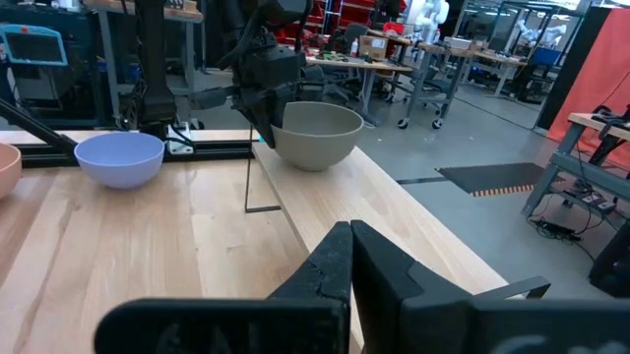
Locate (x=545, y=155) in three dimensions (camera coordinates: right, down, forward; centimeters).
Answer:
(278.5, -29.0, 382.1)

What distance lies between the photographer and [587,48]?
4127 mm

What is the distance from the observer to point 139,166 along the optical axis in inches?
22.69

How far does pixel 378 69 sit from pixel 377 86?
1.168 metres

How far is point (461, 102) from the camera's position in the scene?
17.934 feet

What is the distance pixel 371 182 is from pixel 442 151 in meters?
3.182

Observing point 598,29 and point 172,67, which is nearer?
point 172,67

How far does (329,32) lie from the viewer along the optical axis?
4013 mm

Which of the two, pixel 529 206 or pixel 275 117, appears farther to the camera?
pixel 529 206

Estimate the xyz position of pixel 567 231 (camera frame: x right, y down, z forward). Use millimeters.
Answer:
(1849, 379, 2318)

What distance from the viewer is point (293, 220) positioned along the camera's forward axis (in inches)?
15.00

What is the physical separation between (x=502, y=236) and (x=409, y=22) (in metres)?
2.498

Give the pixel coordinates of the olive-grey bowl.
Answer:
(315,132)

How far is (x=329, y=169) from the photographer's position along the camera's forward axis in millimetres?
502

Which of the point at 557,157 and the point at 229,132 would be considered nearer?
the point at 229,132

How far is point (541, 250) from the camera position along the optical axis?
2.134 meters

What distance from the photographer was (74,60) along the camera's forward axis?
2108 mm

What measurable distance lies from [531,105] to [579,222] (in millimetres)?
4364
